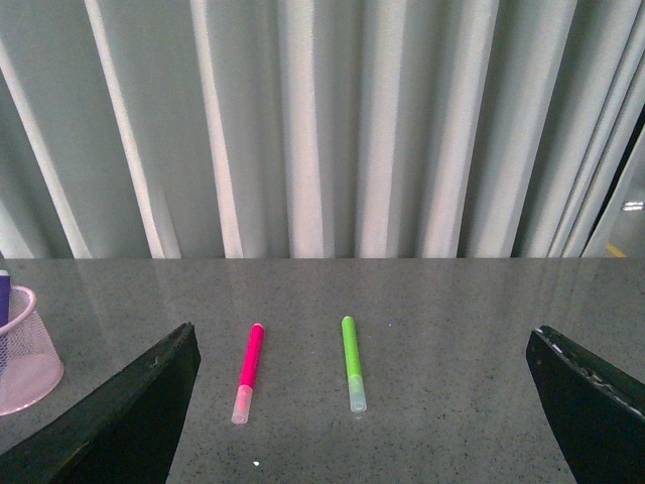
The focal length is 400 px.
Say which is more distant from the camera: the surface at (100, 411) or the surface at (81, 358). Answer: the surface at (81, 358)
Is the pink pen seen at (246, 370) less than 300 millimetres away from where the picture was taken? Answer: no
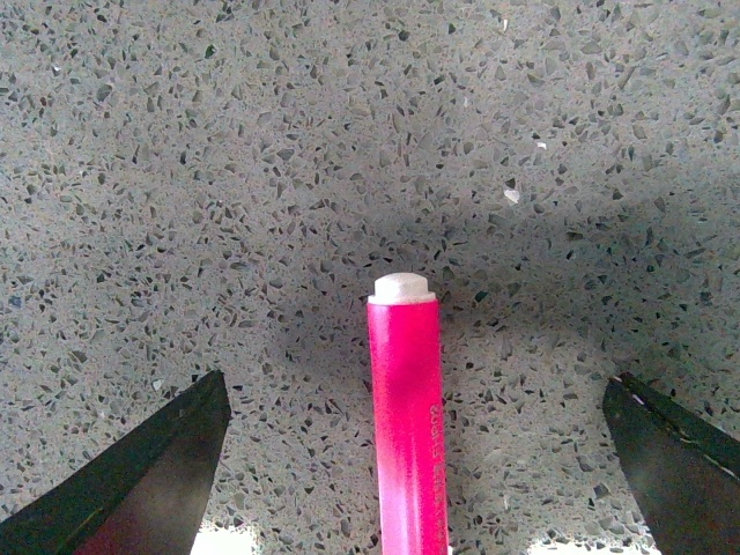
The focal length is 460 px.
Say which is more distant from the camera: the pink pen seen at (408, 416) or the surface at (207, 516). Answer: the surface at (207, 516)
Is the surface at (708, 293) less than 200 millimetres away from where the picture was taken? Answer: yes
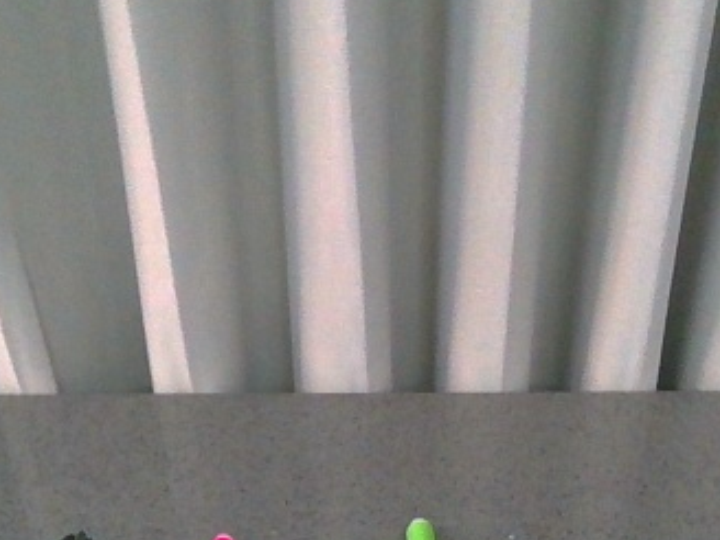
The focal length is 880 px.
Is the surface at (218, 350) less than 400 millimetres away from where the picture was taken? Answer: no
